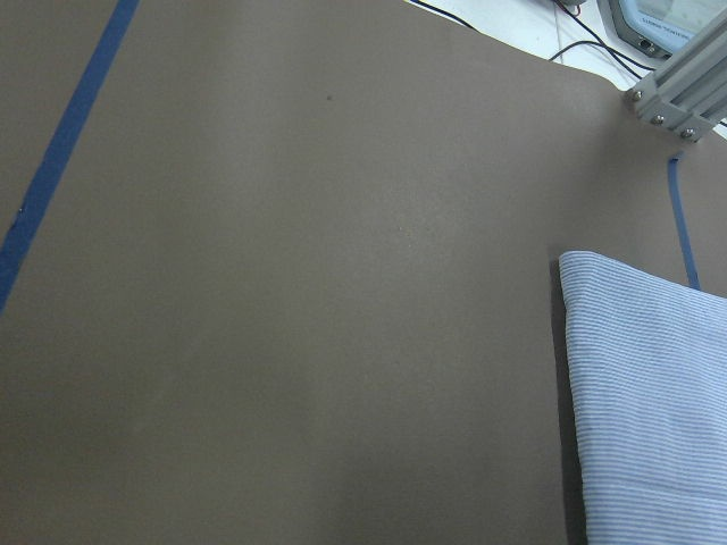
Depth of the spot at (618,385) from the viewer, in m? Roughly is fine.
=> About 0.30 meters.
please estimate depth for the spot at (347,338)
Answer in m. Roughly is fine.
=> About 0.25 meters.
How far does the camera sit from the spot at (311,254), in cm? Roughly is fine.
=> About 26 centimeters.
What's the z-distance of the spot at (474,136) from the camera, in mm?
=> About 346 millimeters.
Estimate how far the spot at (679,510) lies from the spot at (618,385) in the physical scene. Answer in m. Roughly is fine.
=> About 0.07 meters.
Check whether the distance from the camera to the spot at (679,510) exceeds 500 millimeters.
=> No.
